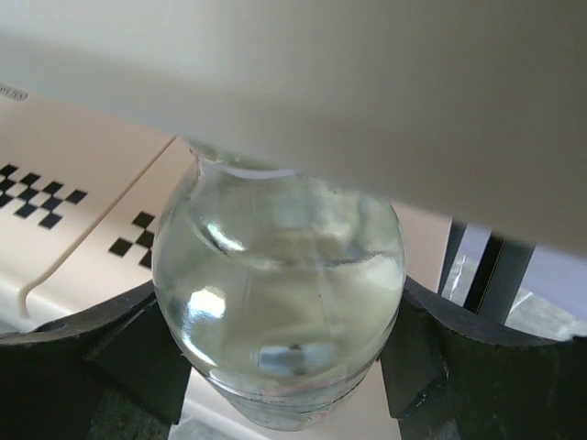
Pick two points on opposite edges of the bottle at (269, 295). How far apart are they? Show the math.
True span ≈ 6.2 cm
Edge pixels: (154, 260), (388, 332)
Span in the image = √((388 - 154)² + (332 - 260)²) = 245 px
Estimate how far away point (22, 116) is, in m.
0.325
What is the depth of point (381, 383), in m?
0.188
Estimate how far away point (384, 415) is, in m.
0.178
